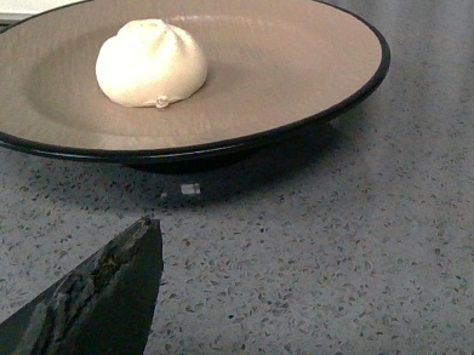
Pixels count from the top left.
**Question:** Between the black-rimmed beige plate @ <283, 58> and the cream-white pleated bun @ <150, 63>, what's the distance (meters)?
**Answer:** Approx. 0.092 meters.

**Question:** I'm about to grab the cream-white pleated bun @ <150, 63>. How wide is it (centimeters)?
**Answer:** Approx. 5.7 centimeters.

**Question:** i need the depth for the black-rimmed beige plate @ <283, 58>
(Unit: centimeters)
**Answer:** Approx. 30.6 centimeters.

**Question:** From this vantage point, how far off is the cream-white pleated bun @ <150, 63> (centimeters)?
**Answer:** Approx. 24.0 centimeters.

